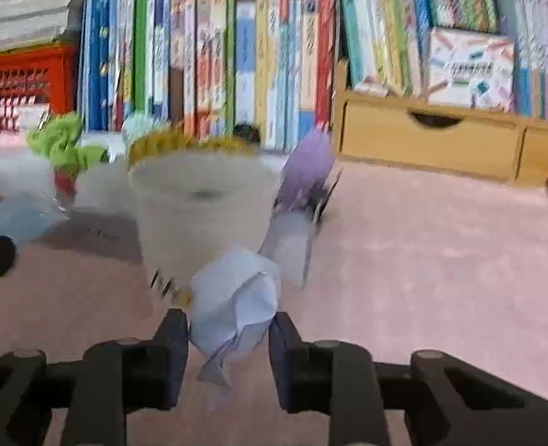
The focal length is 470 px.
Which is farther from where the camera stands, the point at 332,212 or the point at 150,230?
the point at 332,212

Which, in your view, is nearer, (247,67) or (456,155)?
(456,155)

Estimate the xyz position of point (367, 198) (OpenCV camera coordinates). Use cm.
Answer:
(9.6, -2.5, 47.6)

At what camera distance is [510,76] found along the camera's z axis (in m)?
0.541

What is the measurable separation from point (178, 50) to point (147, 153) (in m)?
0.327

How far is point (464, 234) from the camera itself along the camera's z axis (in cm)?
40.2

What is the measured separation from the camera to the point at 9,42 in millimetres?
562

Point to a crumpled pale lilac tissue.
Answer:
[236, 305]

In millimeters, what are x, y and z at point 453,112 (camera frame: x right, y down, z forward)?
(232, -139, 560)

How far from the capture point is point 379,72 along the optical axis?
62.5 cm

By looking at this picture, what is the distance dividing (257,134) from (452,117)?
0.894 ft

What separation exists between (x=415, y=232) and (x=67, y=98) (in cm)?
50.4

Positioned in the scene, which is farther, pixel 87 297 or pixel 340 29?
pixel 340 29

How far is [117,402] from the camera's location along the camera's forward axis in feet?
0.228

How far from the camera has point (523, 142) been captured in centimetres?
55.6

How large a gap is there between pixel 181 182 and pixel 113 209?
0.372 ft

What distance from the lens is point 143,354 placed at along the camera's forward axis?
94 mm

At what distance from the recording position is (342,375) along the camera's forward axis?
8.4 centimetres
